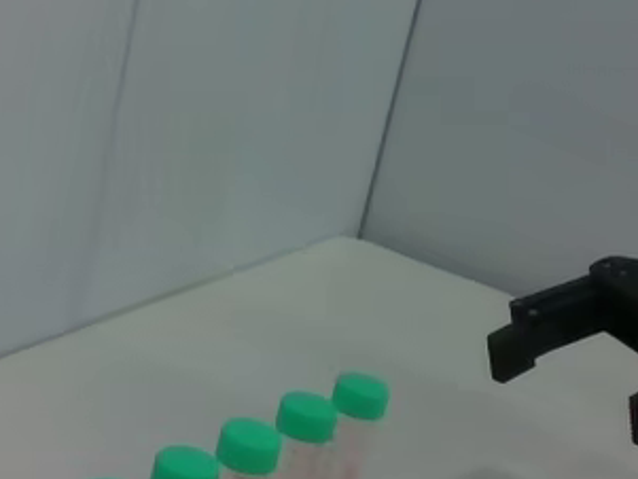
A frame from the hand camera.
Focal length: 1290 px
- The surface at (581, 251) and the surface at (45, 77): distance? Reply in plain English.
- roughly 492 mm
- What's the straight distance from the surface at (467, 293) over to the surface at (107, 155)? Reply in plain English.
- approx 371 mm
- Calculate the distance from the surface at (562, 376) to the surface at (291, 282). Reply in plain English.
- Around 192 mm, point to point.
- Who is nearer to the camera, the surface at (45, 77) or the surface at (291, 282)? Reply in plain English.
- Going with the surface at (45, 77).
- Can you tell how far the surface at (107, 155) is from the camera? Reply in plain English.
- Its depth is about 699 mm.
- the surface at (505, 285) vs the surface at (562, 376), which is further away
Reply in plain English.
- The surface at (505, 285) lies farther out.
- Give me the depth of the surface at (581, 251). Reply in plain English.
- Maybe 983 mm.
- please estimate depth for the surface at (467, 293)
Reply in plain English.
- It's 980 mm away.
